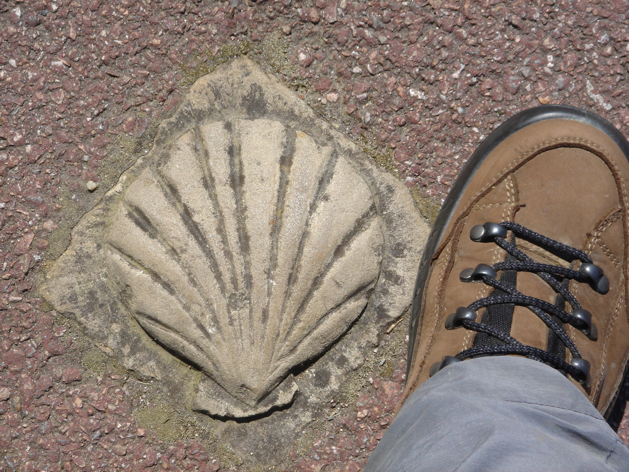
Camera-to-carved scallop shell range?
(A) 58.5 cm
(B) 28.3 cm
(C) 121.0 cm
(B) 28.3 cm

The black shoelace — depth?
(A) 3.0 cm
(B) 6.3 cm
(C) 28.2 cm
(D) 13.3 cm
(C) 28.2 cm

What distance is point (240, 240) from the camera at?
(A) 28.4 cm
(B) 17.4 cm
(A) 28.4 cm

